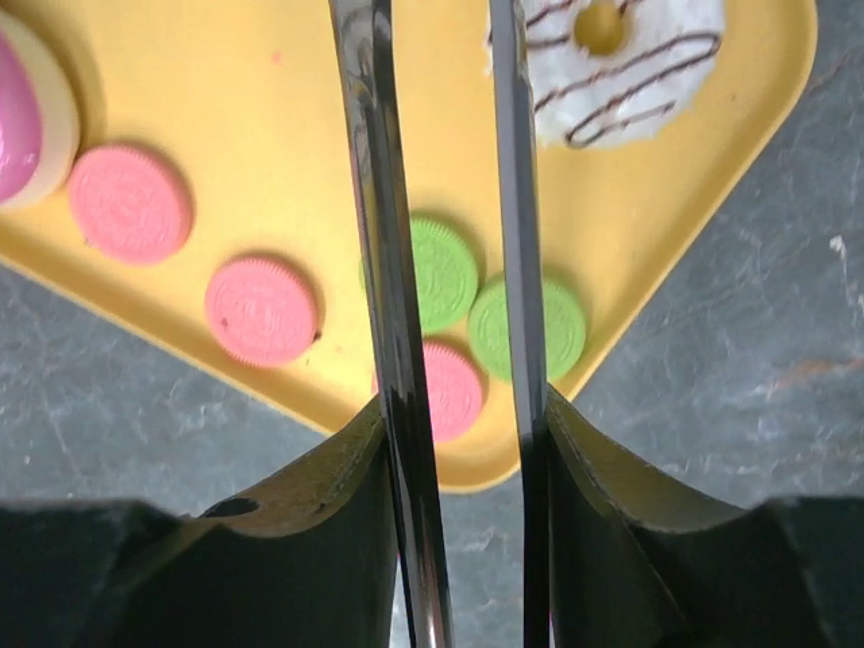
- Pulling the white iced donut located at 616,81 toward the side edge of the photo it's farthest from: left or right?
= left
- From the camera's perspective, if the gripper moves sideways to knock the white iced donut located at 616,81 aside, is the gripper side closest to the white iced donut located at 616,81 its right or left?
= right
